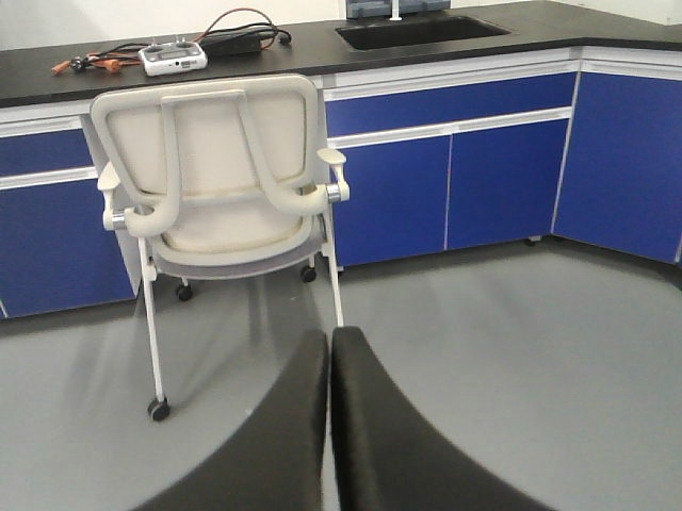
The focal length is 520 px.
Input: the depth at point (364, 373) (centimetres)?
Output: Roughly 9.4 centimetres.
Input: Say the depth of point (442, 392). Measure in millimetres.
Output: I'd say 1378 millimetres.
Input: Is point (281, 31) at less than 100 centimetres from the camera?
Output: No
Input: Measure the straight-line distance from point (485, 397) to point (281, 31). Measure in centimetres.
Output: Close to 125.7 centimetres.
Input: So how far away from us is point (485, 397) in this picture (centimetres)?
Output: It's about 135.2 centimetres away.
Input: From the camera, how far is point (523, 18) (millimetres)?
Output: About 1832 millimetres.
